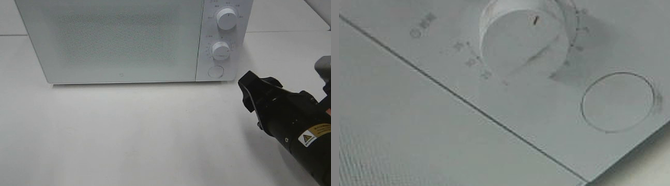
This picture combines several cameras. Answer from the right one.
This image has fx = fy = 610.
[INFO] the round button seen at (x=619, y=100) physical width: 1.4 inches
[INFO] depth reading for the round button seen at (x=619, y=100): 11.3 inches
